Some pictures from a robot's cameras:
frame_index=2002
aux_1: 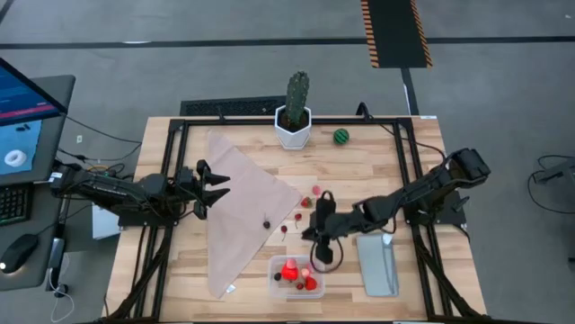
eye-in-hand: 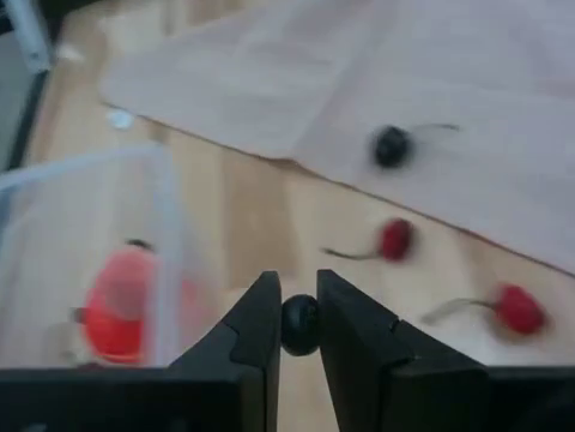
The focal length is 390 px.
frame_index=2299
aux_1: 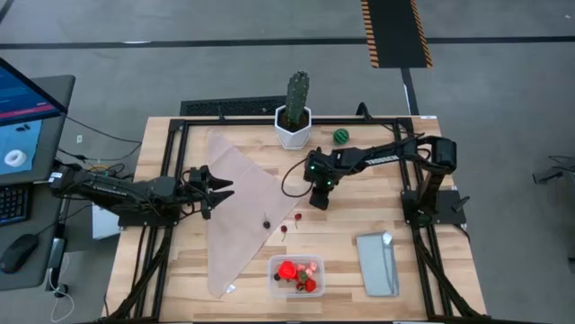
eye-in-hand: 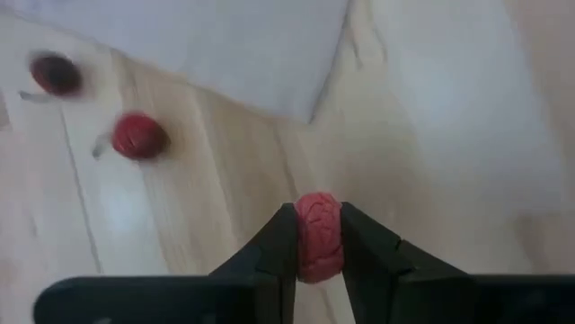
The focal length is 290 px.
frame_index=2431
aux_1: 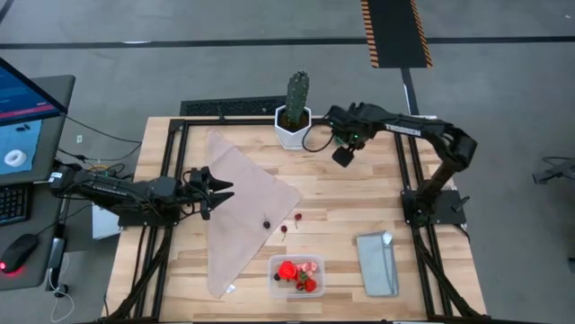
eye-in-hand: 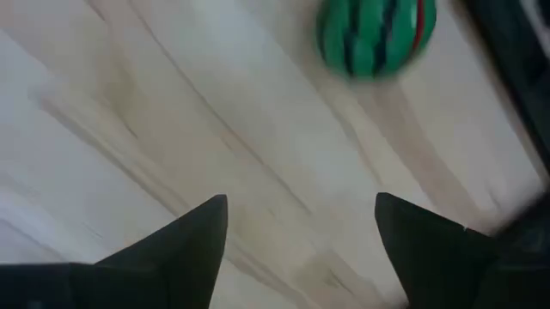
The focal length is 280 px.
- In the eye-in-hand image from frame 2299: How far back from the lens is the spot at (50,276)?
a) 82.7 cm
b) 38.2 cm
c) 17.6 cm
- c
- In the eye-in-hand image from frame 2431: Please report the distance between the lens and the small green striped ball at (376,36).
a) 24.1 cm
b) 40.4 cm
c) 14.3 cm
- c
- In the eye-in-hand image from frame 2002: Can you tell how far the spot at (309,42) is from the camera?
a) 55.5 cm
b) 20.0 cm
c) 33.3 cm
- c
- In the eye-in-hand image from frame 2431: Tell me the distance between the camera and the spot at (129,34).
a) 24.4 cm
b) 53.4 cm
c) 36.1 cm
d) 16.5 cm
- d
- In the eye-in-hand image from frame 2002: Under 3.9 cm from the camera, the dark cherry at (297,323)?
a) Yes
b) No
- b
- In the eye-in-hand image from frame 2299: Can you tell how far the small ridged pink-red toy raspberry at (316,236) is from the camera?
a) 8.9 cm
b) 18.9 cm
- a
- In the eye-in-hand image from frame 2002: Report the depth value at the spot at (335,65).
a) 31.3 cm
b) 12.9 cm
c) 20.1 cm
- a
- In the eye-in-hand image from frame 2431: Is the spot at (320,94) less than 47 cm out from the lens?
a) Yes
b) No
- a
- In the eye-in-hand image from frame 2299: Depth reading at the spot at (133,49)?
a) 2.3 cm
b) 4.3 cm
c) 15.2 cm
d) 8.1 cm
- c
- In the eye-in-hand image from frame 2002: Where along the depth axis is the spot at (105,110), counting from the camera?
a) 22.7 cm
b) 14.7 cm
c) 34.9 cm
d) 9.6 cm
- c
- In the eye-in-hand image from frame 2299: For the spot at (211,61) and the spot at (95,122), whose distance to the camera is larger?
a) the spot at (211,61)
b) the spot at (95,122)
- b
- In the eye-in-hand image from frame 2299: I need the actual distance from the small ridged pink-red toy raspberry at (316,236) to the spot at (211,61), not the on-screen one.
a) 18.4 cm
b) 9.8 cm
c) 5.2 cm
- b
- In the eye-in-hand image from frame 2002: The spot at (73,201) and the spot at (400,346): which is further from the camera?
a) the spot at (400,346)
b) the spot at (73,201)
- b
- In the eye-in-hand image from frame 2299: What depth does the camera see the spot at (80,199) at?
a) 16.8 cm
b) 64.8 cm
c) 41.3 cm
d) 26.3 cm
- a
